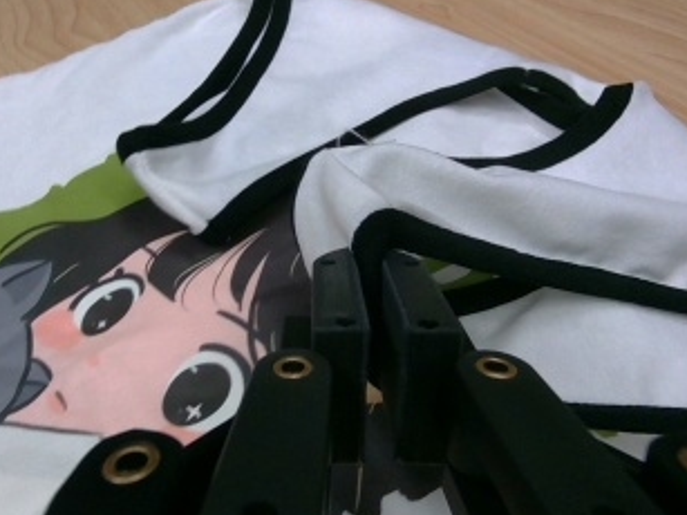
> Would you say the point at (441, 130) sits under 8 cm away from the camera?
nope
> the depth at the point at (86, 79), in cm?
22.1 cm
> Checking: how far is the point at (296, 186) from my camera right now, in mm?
168 mm
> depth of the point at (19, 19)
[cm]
26.5 cm
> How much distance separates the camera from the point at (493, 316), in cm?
14.2 cm
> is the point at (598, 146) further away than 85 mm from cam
yep
